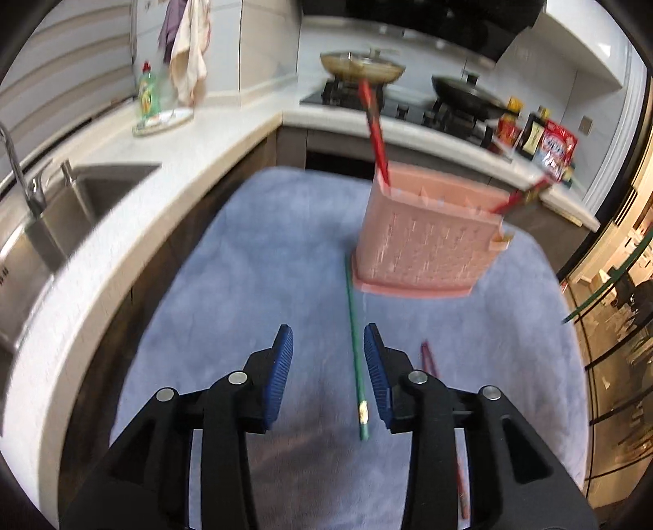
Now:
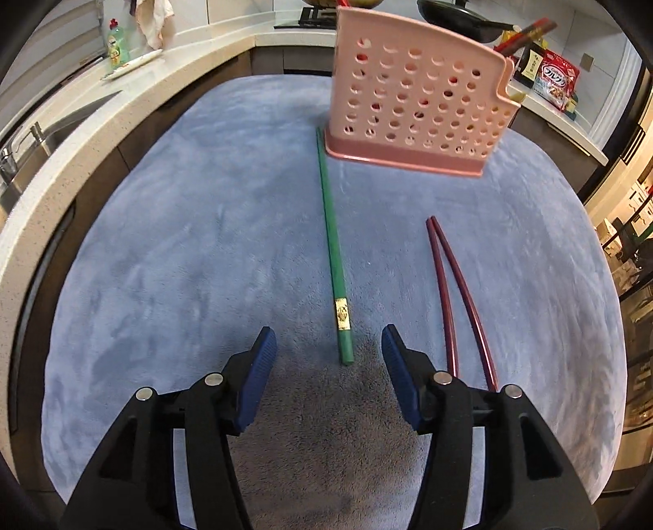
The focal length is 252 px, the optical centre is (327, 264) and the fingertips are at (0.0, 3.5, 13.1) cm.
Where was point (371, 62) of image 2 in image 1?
[397, 230]
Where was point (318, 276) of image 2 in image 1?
[348, 388]
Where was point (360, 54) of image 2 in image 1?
[390, 225]
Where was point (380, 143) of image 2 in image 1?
[395, 282]
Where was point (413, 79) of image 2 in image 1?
[426, 240]
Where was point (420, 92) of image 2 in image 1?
[431, 248]
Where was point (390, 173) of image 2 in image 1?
[399, 303]
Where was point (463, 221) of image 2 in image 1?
[449, 339]
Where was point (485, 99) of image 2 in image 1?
[480, 246]
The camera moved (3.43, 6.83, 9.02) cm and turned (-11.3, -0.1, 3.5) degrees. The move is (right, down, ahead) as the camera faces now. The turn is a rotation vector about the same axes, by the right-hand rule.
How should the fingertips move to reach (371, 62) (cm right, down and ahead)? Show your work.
Match in image 1: (397, 230)
Lens distortion: too large to triangulate
Depth ≈ 14.1 cm
Right of the camera ≈ 3.3 cm
Down from the camera ≈ -15.1 cm
From the fingertips = (right, down, depth) − fingertips = (3.3, -15.1, 14.1) − (0.0, 3.5, 13.1) = (3.3, -18.6, 1.0) cm
Is that point where the fingertips would close? no
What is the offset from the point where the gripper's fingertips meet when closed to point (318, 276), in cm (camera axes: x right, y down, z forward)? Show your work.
Match in image 1: (348, 388)
Lens distortion: too large to triangulate
Depth ≈ 16.3 cm
Right of the camera = (x − centre x) × depth / focal length = (318 − 327) × 16.3 / 252 = -0.6 cm
Down from the camera = (y − centre y) × depth / focal length = (276 − 264) × 16.3 / 252 = 0.8 cm
From the fingertips = (right, down, depth) − fingertips = (-0.6, 0.8, 16.3) − (0.0, 3.5, 13.1) = (-0.6, -2.7, 3.2) cm
Is that point where the fingertips would close? no
